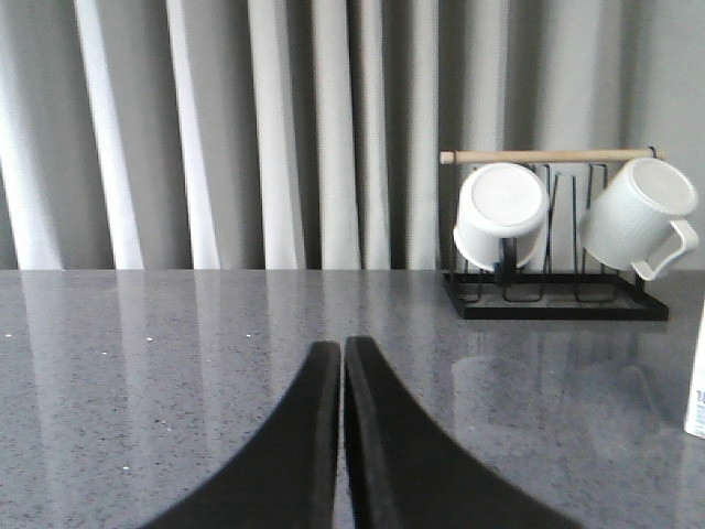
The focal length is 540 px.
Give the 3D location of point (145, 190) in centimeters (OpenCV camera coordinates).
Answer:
(-30.3, -7.3, 79.3)

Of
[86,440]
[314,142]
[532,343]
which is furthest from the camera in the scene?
[314,142]

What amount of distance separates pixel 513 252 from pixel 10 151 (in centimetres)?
70.3

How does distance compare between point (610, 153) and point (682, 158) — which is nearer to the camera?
point (610, 153)

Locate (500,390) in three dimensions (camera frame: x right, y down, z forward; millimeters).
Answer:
(123, 126, 452)

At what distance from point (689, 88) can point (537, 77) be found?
20.0 centimetres

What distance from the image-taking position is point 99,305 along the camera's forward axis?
65.3 centimetres

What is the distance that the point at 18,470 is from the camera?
354mm

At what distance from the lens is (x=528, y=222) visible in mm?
543

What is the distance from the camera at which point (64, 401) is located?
437 millimetres

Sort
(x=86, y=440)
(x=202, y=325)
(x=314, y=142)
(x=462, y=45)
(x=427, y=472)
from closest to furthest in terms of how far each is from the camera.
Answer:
1. (x=427, y=472)
2. (x=86, y=440)
3. (x=202, y=325)
4. (x=462, y=45)
5. (x=314, y=142)

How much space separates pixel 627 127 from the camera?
78.1 centimetres

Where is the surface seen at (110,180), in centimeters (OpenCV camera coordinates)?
(-34.9, -8.6, 78.3)

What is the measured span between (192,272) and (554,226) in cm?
51.1

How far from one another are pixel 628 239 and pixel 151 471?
0.500 meters

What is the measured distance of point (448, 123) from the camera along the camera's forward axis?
0.772 meters

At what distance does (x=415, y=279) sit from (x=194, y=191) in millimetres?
342

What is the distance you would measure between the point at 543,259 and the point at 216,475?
729mm

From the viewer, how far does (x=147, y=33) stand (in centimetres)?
77.2

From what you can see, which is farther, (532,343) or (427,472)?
(532,343)

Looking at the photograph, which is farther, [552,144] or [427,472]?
[552,144]

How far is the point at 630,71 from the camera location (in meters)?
0.760

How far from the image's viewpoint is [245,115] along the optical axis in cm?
79.5
